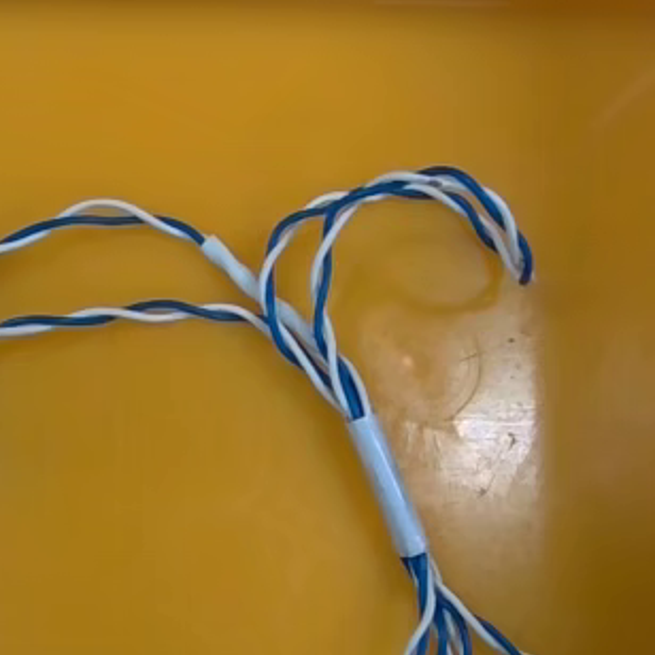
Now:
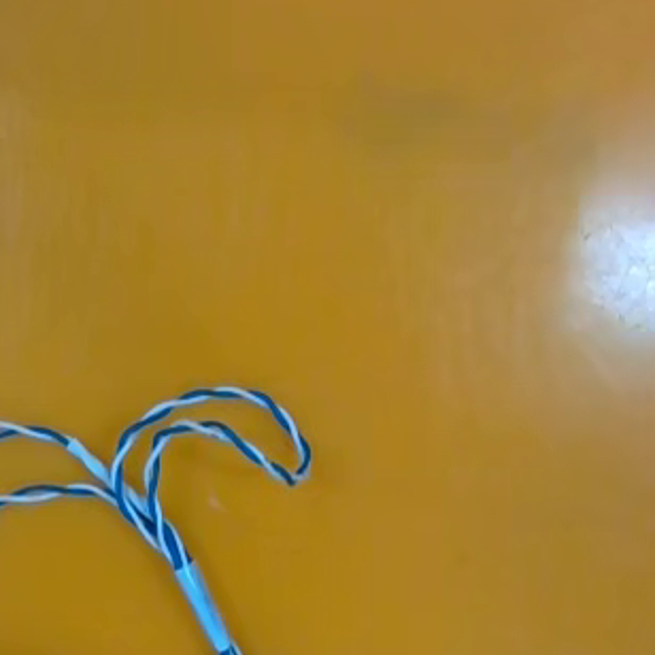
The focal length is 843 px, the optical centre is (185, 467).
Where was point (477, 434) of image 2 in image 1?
out of view
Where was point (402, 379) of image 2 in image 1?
out of view
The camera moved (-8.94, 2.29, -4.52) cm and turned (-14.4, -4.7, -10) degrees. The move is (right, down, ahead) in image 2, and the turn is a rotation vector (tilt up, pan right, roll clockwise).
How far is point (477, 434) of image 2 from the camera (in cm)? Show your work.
In image 1: out of view, so can't triangulate
Depth by eye ~ 16.8 cm
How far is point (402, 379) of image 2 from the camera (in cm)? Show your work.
In image 1: out of view, so can't triangulate
Depth by eye ~ 16.6 cm
